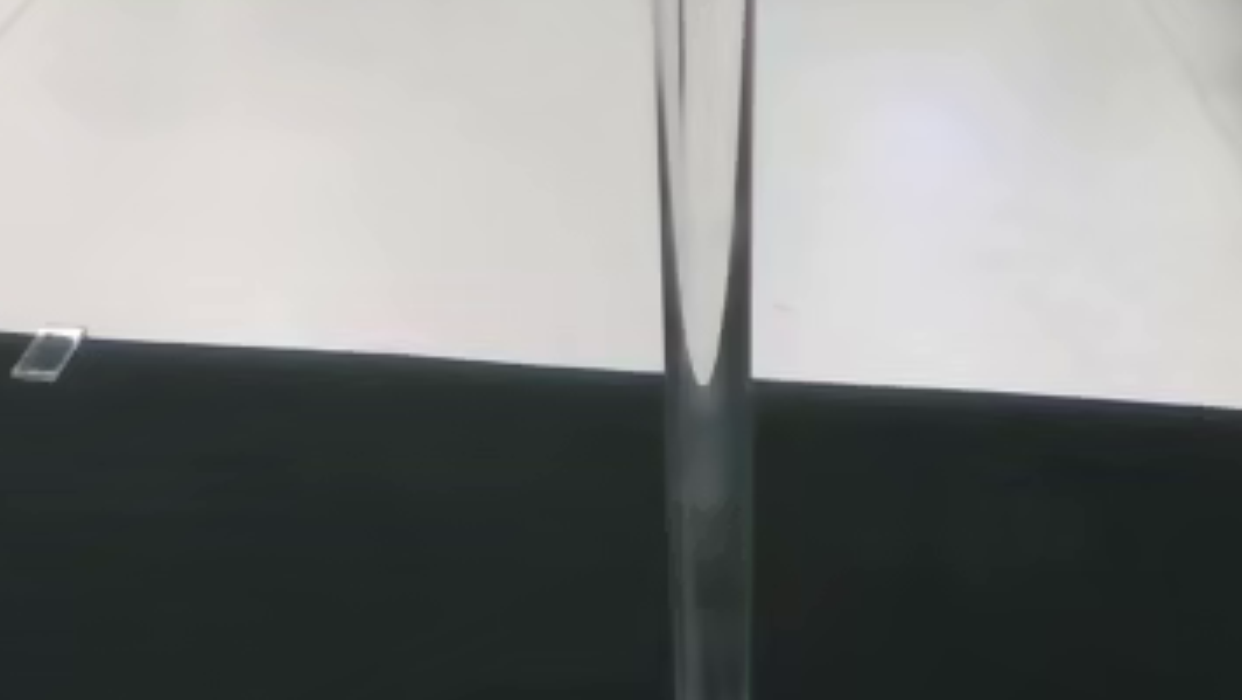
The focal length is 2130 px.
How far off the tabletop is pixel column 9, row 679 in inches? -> 0.0 inches
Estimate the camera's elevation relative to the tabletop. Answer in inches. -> 14.7 inches
